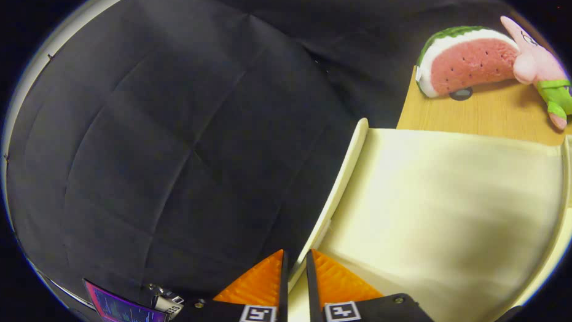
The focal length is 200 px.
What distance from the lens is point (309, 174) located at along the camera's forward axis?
71.4 centimetres

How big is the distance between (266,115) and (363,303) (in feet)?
2.132

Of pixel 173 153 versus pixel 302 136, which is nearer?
pixel 173 153

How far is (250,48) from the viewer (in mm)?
631

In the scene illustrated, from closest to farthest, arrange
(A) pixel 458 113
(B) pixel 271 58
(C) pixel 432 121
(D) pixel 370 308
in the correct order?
1. (D) pixel 370 308
2. (A) pixel 458 113
3. (C) pixel 432 121
4. (B) pixel 271 58

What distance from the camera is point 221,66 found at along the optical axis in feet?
1.952

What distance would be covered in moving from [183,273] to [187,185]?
357mm

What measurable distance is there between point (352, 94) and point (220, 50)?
55.5 centimetres

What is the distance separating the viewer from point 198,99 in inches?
22.41

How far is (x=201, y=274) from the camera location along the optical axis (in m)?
0.546

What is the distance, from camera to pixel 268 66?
2.157 feet

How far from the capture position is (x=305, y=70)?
688 millimetres

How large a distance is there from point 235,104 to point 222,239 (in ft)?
1.647

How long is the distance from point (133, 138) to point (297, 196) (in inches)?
23.23

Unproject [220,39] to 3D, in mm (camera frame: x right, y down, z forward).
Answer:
(-246, -515, 581)

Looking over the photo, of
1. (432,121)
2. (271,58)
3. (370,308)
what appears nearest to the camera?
(370,308)

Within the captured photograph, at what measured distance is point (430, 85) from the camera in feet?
1.000

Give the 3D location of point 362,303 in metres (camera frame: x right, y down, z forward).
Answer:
(0.032, 0.070, 0.061)

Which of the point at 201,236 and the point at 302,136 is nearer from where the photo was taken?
the point at 201,236

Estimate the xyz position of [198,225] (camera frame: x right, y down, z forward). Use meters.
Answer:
(-0.279, 0.227, 0.560)

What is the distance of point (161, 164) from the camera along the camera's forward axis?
20.52 inches

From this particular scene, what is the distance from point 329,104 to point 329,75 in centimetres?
14.9
